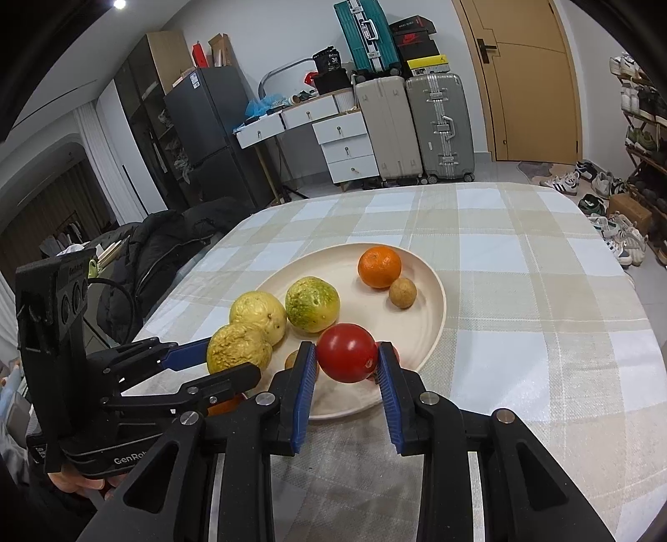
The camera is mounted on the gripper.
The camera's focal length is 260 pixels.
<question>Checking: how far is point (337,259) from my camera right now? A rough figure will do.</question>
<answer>0.3 metres</answer>
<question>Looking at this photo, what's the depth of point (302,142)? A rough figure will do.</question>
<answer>2.5 metres</answer>
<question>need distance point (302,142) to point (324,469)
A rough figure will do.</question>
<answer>3.0 metres</answer>
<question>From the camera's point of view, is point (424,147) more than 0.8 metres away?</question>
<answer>yes</answer>
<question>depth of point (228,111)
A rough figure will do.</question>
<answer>2.0 metres</answer>
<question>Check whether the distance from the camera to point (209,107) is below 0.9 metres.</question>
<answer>no</answer>
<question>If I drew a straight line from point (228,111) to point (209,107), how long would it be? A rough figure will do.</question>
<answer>0.2 metres</answer>
